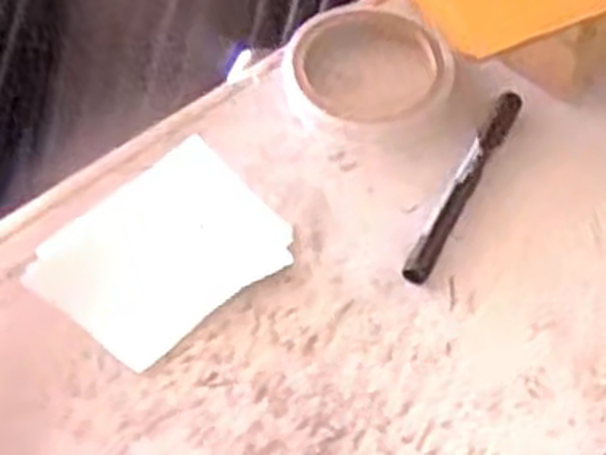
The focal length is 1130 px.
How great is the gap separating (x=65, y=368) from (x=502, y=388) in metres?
0.21

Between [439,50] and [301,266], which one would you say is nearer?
[301,266]

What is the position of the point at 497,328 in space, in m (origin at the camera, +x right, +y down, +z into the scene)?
(0.100, 0.052, 0.573)

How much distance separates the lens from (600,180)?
2.034ft

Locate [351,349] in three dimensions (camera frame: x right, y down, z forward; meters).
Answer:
(0.024, 0.061, 0.566)

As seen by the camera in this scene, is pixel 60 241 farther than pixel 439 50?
No

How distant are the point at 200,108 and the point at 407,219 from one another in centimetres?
13.7

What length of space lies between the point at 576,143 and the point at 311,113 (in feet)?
0.50

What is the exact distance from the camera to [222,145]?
62.7cm

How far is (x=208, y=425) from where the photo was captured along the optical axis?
54.7 cm

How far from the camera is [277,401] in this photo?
1.806 feet

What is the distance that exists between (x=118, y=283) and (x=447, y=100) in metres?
0.21

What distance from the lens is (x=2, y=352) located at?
56.7 centimetres

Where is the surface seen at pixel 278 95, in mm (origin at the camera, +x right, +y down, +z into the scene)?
(-13, -75, 649)

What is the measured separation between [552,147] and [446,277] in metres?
0.11

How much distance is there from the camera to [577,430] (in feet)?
1.77

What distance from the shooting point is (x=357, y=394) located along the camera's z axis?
1.810 ft

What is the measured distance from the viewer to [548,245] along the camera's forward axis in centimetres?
59.9

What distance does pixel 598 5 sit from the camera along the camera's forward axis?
56.6 centimetres

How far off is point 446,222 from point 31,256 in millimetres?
212
